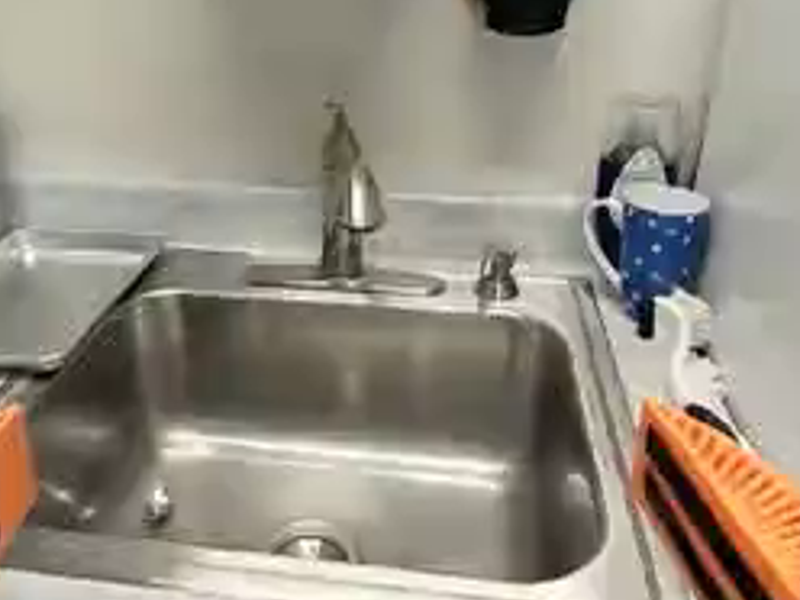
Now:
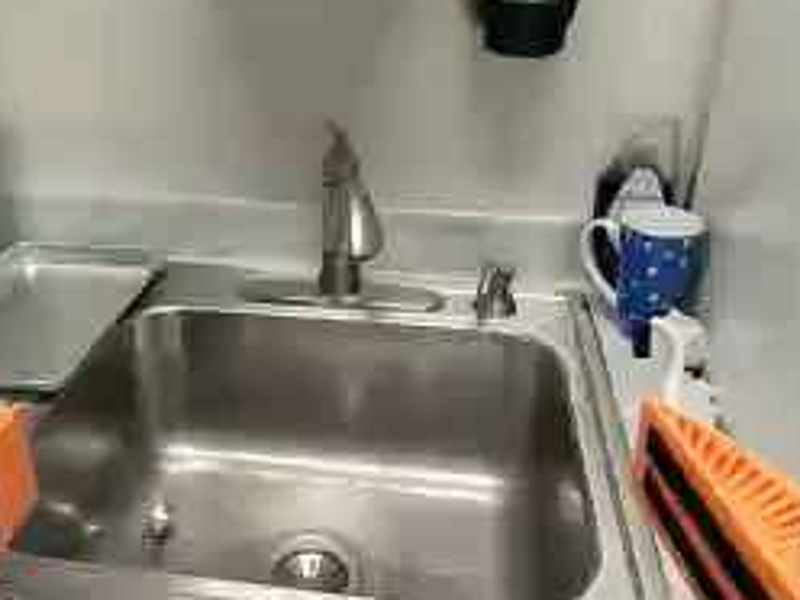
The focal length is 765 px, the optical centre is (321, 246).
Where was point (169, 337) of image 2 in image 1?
[169, 323]
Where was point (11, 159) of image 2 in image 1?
[11, 146]
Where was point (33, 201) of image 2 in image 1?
[33, 188]
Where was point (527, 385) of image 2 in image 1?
[530, 368]
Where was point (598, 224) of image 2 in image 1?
[601, 203]
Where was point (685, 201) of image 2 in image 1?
[688, 180]
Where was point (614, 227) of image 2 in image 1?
[617, 206]
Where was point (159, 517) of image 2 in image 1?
[158, 500]
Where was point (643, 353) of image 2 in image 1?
[648, 334]
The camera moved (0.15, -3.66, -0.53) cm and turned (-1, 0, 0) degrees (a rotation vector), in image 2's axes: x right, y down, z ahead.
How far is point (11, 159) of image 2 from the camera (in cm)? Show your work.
Same point in image 1: (11, 146)
Lens distortion: small
Without the rotation = (11, 146) rotated by (1, 0, 0) degrees = (10, 132)
Shift in y = 132 - 159 = -27 px
Pixels from centre = 132 - 246 = -114 px
Depth = (focal length * move down - pixels from centre * move ahead) / shift = (765 * (-3.66) - (-114) * (-0.53)) / (-27) = (-2799.9 - 60.42) / (-27) = -2860.32 / (-27) = 105.9 cm
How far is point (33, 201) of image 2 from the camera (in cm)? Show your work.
Same point in image 1: (33, 188)
Lens distortion: small
Without the rotation = (33, 188) rotated by (1, 0, 0) degrees = (33, 175)
Shift in y = 175 - 201 = -26 px
Pixels from centre = 175 - 246 = -71 px
Depth = (focal length * move down - pixels from centre * move ahead) / shift = (765 * (-3.66) - (-71) * (-0.53)) / (-26) = (-2799.9 - 37.63) / (-26) = -2837.53 / (-26) = 109.1 cm
